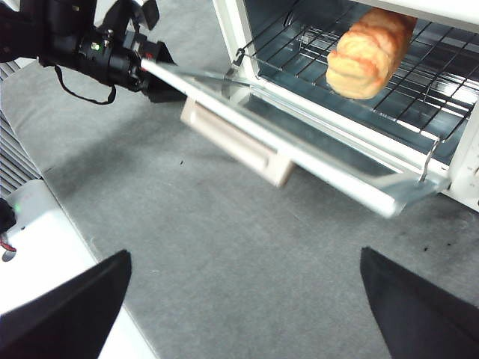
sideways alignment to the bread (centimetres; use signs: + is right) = +10.8
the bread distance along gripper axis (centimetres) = 22.0
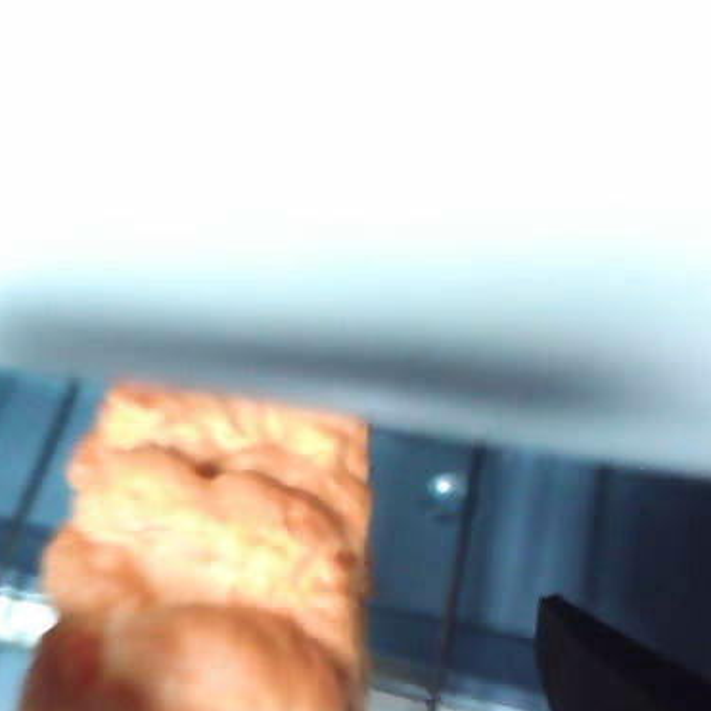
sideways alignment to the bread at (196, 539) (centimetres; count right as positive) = -0.7
